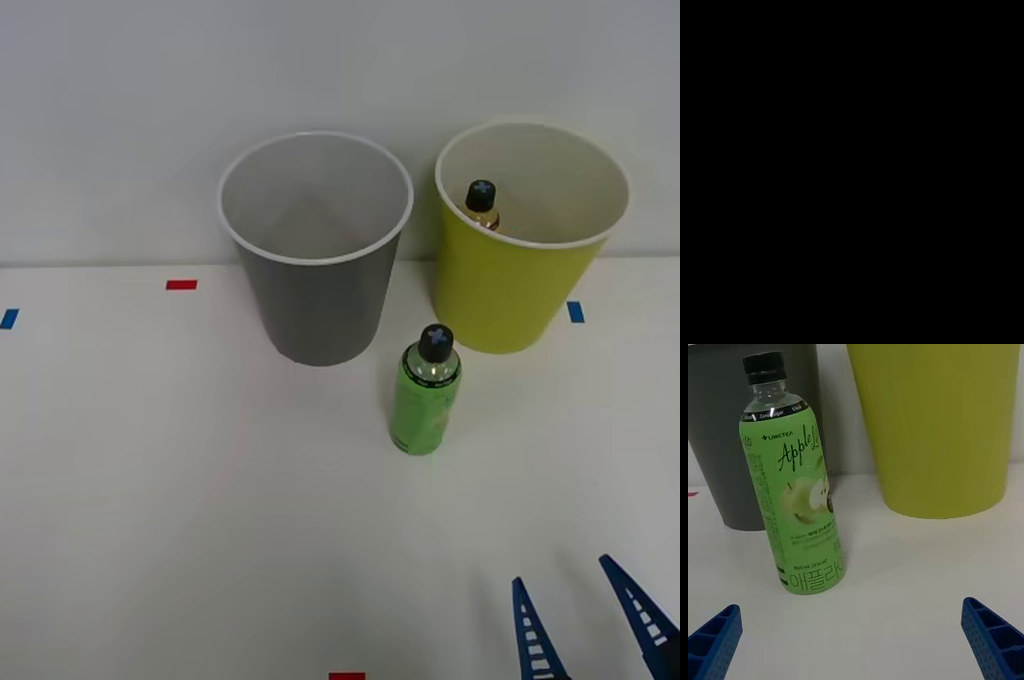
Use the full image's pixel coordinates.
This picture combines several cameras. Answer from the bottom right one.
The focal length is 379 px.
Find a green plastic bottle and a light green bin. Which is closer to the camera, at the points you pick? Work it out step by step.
Green plastic bottle: at (793, 483), depth ≈ 30.0 cm
Light green bin: at (935, 401), depth ≈ 37.8 cm
Comparison: 30.0 < 37.8
Closer to the camera: green plastic bottle
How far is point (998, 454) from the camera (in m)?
0.423
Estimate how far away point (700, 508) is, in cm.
60.4
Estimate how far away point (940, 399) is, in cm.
37.6
